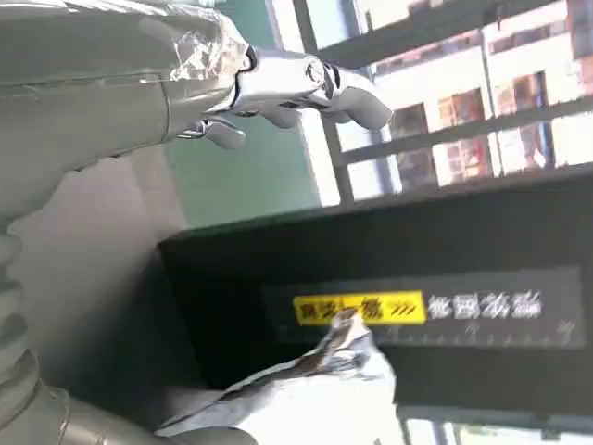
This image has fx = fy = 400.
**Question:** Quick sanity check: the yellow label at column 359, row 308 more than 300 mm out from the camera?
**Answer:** no

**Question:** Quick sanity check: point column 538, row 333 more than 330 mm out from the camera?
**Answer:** no

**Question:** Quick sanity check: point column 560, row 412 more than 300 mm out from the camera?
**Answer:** no

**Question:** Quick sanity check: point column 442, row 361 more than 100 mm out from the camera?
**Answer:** yes

